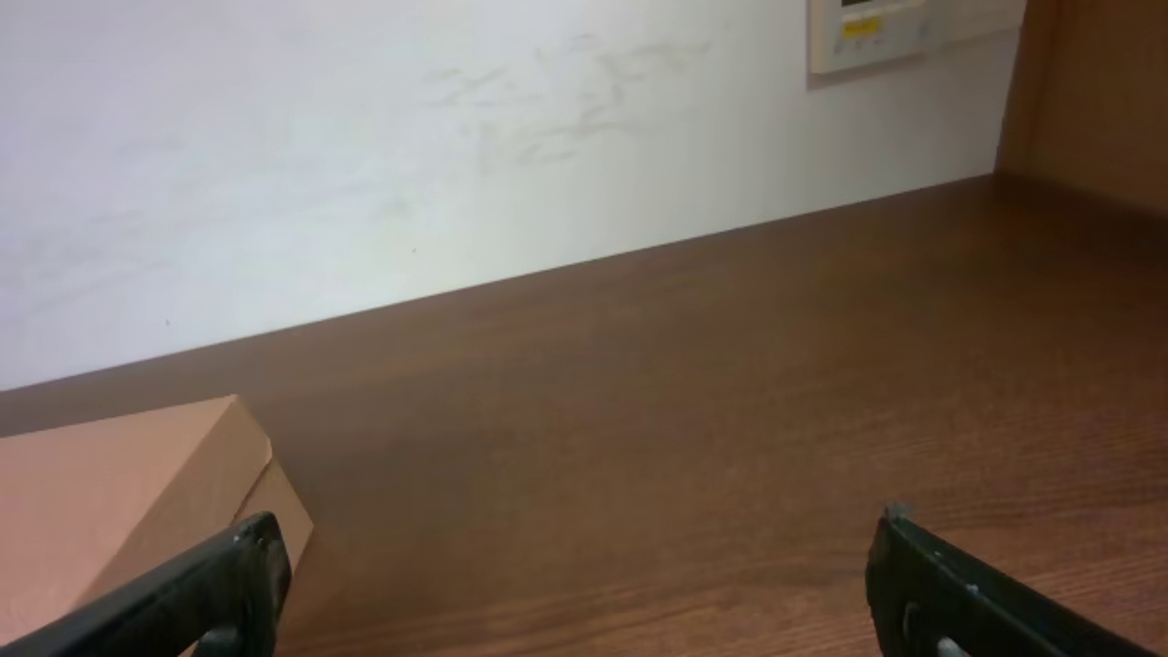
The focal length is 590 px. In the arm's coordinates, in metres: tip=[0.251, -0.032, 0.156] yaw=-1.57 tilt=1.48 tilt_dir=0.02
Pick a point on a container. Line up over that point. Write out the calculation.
Container: pixel (128, 502)
Where the gripper would land: below the picture
Gap right in the picture ~ -0.198 m
Gap up in the picture ~ 0.104 m
Picture right, in the arm's axes = (cos(yaw), sin(yaw)) = (cos(-1.57), sin(-1.57)) = (0.001, -1.000)
Picture up, in the arm's axes = (-sin(yaw), cos(yaw)) = (1.000, 0.001)
Move = gap right * picture right + gap up * picture up = -0.198 * (0.001, -1.000) + 0.104 * (1.000, 0.001) = (0.104, 0.198) m
New position = tip + move = (0.251, -0.032) + (0.104, 0.198) = (0.355, 0.166) m
Distance to move = sqrt(0.104**2 + 0.198**2) = 0.224 m
Lined up before the move (within 0.02 m)? 0.224 >= 0.02, so no
